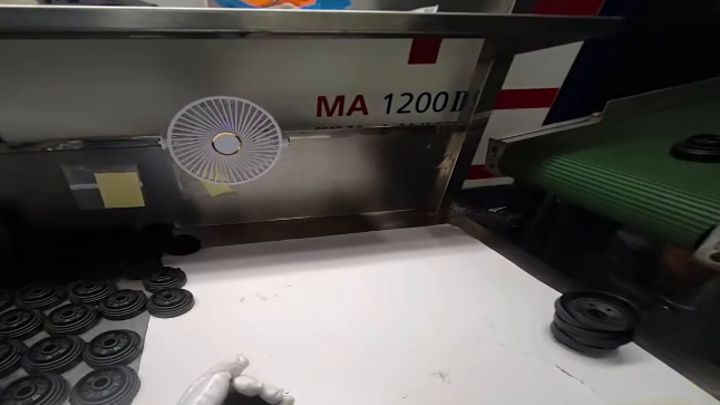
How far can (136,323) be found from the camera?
1.229 feet

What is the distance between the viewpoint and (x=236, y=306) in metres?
0.433

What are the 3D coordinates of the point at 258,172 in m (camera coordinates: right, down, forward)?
(-0.150, -0.056, 0.497)

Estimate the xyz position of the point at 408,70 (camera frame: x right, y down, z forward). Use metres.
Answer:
(0.072, -0.306, 0.716)

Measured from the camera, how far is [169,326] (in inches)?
14.97

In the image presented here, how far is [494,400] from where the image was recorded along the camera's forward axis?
1.139 ft

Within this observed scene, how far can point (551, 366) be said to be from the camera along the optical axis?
405mm

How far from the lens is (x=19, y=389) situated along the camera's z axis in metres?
0.244

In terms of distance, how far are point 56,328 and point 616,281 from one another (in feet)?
3.951

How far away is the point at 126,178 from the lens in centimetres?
54.6

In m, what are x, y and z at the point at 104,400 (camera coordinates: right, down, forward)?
(-0.241, 0.249, 0.257)

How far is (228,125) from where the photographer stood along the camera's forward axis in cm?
43.7

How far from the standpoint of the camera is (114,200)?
555mm
